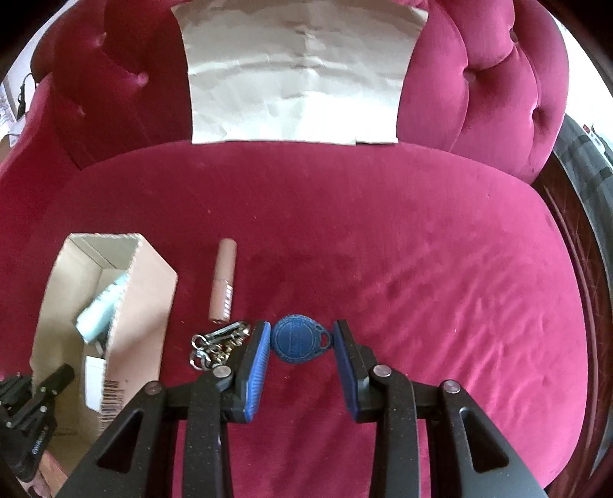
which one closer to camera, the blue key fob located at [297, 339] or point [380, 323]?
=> The blue key fob located at [297, 339].
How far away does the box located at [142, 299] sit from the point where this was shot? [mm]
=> 142 mm.
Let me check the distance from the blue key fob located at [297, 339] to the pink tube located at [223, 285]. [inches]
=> 3.6 in.
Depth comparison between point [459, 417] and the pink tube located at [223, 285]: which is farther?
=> The pink tube located at [223, 285].
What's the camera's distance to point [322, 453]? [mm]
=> 138 mm.
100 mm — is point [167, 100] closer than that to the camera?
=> No.
